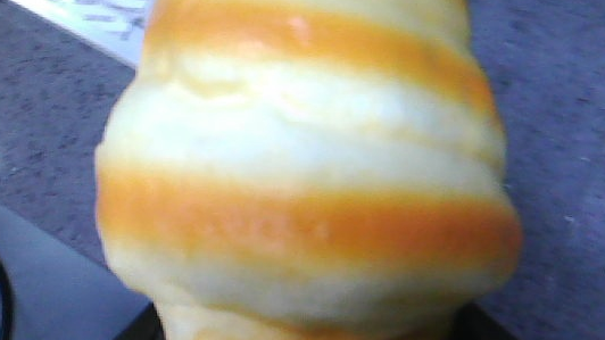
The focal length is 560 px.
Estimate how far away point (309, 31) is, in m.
0.080
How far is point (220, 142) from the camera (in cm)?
7.8
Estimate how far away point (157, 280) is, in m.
0.087
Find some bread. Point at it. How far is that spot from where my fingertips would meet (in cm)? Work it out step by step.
Where the fingertips would meet: pixel (310, 325), depth ≈ 11.7 cm
Bread: pixel (303, 201), depth ≈ 7.6 cm
Forward = object depth - fingertip depth = 7.6 - 11.7 = -4.1 cm
Right of the fingertips ≈ -0.2 cm
Down from the fingertips ≈ -2.8 cm
Total distance = √(forward² + right² + down²) = √((-4.1)² + (-0.2)² + (-2.8)²) = 5.0 cm
